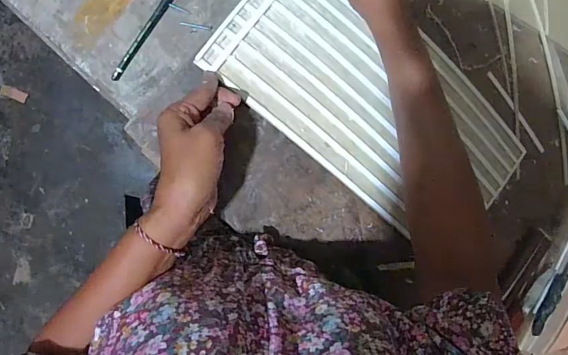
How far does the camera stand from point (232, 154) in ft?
1.256

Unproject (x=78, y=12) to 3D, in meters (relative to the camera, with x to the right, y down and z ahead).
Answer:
(-0.217, -0.181, 0.385)

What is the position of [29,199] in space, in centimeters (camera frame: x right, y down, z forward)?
(-86.7, 8.1, 122.8)

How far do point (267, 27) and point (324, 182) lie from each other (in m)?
0.156

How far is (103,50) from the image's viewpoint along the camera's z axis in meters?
0.397

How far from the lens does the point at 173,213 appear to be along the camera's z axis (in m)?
0.290

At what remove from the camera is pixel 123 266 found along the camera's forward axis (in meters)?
0.291

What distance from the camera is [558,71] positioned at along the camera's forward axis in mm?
416

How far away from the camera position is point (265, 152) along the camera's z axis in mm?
392

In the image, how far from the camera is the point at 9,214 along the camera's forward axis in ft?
4.000

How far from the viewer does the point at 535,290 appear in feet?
1.534

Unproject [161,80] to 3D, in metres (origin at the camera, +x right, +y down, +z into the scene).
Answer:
(-0.128, -0.103, 0.417)

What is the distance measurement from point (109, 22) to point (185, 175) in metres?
0.225

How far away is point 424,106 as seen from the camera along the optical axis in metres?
0.308
